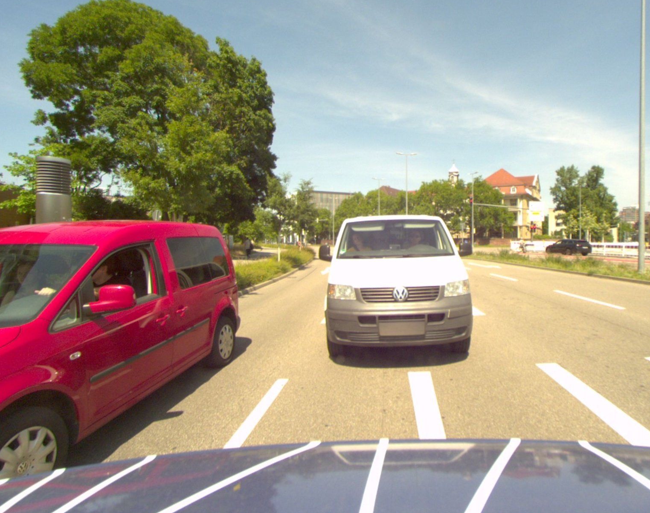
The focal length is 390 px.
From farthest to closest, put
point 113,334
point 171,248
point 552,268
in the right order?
point 552,268
point 171,248
point 113,334

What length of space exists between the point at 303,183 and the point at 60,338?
31656 millimetres

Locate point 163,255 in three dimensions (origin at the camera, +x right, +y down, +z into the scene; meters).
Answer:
(-1.58, -0.02, 4.25)

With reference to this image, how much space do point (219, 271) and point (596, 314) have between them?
7281 millimetres

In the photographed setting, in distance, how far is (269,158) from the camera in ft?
106

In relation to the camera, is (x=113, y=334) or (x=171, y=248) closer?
(x=113, y=334)

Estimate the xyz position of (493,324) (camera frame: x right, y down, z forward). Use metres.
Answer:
(3.26, 1.32, 7.06)

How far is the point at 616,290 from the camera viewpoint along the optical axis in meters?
10.2

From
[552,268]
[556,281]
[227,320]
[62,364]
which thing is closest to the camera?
[62,364]

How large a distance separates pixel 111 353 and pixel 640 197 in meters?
15.6

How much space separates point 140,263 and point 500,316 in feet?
22.4

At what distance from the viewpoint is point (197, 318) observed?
14.8ft

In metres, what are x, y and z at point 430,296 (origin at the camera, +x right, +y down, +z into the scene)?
(1.24, 0.46, 4.35)

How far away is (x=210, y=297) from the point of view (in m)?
4.87

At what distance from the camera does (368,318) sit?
4.41 meters

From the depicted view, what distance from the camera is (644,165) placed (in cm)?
1187

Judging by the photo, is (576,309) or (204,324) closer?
(204,324)

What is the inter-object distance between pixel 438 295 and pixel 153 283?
2.91m

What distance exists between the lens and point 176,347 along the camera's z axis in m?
4.07

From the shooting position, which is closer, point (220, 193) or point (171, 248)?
point (171, 248)

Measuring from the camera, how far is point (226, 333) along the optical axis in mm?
5351

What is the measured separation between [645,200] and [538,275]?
16.1 ft

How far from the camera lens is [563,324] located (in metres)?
6.72
